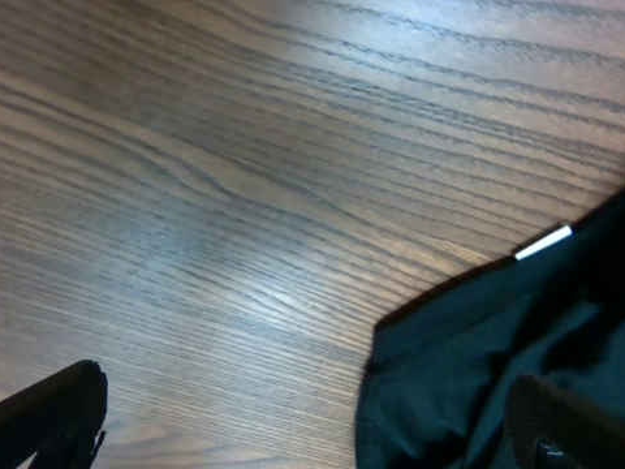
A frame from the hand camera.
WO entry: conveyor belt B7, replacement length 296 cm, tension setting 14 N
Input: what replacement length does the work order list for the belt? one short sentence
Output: The listed replacement length is 296 cm.
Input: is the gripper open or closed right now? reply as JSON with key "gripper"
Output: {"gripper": "open"}
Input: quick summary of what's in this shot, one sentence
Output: A dark cloth with a small white tag on its edge lies on a wood-grain surface, with black gripper fingers at the lower left and lower right.
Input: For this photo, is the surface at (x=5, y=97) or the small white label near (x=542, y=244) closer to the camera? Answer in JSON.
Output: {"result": "surface at (x=5, y=97)"}
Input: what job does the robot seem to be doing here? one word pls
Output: Folding
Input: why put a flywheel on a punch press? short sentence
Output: It stores energy between strokes and releases it quickly during the punch.
